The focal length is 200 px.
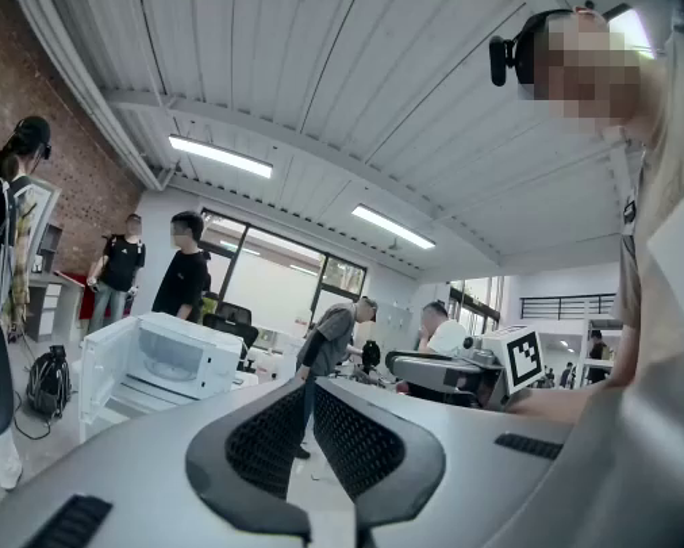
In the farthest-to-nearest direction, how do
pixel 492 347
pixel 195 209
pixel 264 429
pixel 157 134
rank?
pixel 195 209 > pixel 157 134 > pixel 492 347 > pixel 264 429

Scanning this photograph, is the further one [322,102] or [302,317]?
[302,317]

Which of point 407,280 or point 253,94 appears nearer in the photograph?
point 253,94

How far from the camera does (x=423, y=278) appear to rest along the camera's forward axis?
15.243 ft

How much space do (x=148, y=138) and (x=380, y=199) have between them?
3533 millimetres

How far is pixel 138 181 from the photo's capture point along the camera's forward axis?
2.333 meters

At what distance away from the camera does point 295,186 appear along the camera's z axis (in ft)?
9.035

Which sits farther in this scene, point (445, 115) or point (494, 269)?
point (494, 269)

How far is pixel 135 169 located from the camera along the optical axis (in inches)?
80.51

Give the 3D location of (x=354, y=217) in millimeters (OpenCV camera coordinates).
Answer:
(219, -923, 3275)

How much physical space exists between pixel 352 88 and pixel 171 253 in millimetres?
3657

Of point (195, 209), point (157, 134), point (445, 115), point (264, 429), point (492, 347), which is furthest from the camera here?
point (195, 209)

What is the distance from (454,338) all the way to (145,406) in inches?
63.51

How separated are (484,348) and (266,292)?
150.75 inches

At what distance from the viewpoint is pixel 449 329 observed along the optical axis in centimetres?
127.3

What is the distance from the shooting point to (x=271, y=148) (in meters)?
2.060

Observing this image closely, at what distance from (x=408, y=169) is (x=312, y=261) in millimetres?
2635

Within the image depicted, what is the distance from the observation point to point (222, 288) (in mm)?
3349

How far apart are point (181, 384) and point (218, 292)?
3.151m

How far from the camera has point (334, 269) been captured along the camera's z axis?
4.280 meters

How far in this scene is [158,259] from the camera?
2740 mm

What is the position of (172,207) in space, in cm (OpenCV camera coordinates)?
(-306.9, -125.7, 288.6)

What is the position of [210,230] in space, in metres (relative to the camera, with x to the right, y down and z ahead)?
(-2.498, -0.852, 3.366)
